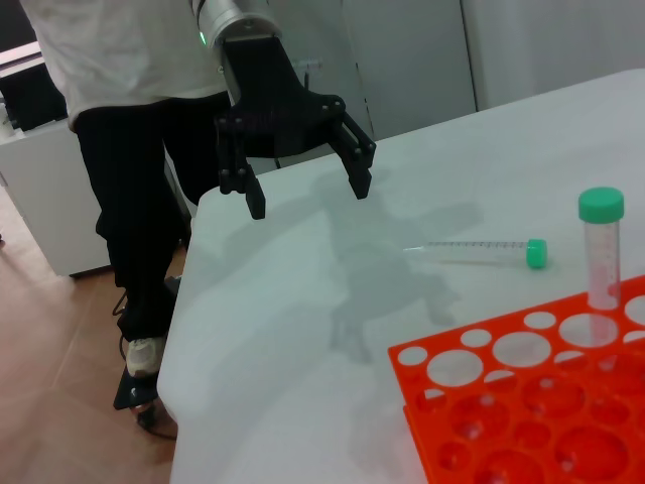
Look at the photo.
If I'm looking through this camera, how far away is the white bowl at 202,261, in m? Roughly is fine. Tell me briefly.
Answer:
The camera can't see the white bowl from here.
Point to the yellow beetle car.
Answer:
No yellow beetle car in view, so I can't say.
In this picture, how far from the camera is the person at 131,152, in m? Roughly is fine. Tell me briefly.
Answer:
About 1.3 metres.
